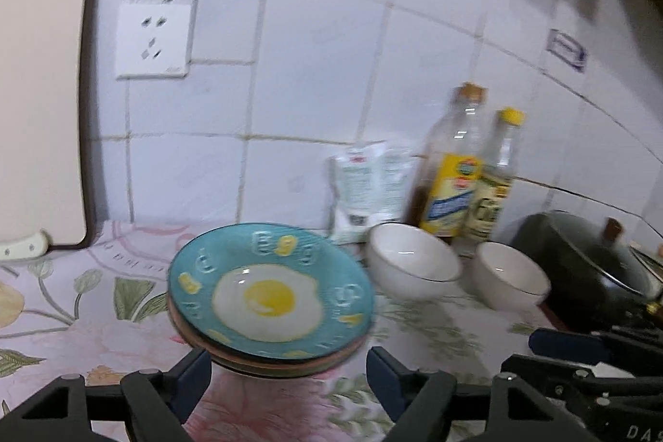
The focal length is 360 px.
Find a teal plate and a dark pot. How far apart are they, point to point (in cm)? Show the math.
Teal plate: pixel (266, 290), depth ≈ 36.3 cm
Dark pot: pixel (584, 297), depth ≈ 38.9 cm
Offset in the image plane ≈ 46.4 cm
Depth offset = 38.9 - 36.3 = 2.6 cm
Total distance = √(offset in the image plane² + depth offset²) = √(46.4² + 2.6²) = 46.5 cm
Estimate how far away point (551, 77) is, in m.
0.404
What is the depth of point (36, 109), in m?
0.300
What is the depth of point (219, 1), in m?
0.309
